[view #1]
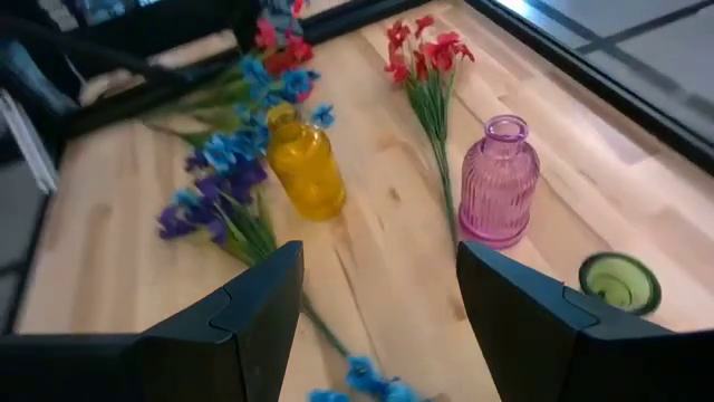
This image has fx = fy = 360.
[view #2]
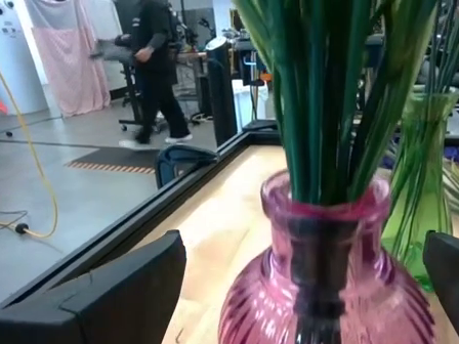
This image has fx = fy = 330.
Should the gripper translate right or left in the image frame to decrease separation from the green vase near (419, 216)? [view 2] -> right
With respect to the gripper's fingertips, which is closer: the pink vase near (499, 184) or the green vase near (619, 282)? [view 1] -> green vase
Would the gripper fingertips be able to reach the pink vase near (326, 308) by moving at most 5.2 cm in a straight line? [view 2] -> yes
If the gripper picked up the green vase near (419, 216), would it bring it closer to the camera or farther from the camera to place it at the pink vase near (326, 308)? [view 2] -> closer
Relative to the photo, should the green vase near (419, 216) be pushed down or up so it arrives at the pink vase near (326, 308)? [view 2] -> down
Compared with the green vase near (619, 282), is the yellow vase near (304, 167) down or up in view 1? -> up
